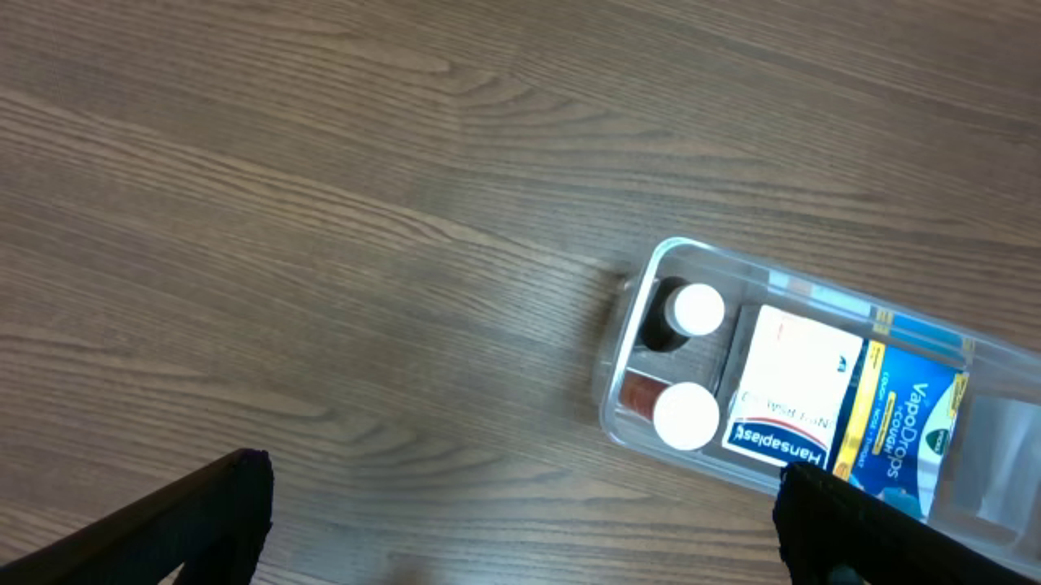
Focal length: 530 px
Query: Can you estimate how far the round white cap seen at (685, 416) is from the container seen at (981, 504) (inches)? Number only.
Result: 11.3
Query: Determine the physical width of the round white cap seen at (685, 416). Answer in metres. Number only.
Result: 0.035
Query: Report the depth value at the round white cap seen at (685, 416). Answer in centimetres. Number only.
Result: 27.1
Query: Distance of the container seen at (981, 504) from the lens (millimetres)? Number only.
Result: 381
